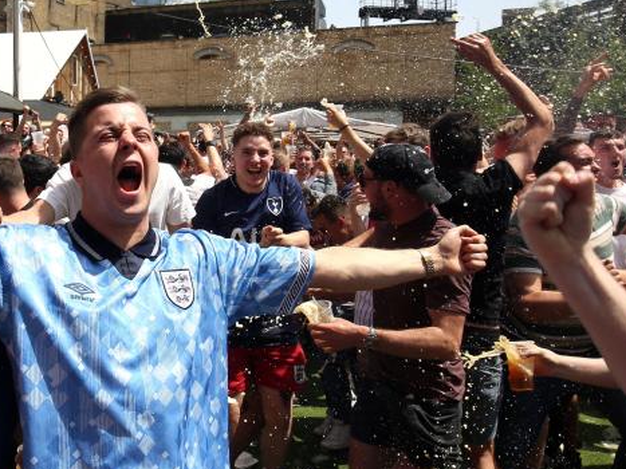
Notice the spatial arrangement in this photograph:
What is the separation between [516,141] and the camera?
4232mm

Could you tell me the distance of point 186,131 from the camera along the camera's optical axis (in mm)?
9526

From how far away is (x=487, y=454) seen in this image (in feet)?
13.2

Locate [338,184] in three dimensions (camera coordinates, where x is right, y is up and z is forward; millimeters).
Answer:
(357, 789, 11656)

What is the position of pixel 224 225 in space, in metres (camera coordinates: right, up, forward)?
(-0.61, 0.06, 4.97)

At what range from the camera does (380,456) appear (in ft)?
12.0

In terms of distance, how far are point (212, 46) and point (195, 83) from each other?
2.51 metres

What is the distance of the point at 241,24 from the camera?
47.4 metres

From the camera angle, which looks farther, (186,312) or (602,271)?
(186,312)

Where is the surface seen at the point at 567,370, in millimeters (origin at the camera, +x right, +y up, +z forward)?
(957, -522, 3019)

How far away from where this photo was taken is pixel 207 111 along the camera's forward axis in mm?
44973

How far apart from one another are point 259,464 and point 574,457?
7.50ft

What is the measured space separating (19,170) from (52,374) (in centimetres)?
352

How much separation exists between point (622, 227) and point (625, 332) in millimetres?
4445

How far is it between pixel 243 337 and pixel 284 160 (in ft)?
10.1

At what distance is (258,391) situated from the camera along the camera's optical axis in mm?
4878

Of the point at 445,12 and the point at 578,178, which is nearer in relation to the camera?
the point at 578,178

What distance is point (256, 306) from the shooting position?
2.25 m

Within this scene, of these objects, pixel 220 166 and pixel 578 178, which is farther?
pixel 220 166

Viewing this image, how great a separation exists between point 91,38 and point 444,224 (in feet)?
169

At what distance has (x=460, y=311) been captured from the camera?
335 cm

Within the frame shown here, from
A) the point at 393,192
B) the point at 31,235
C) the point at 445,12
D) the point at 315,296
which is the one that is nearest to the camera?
the point at 31,235

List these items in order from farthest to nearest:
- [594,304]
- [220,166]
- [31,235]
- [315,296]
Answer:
[220,166]
[315,296]
[31,235]
[594,304]
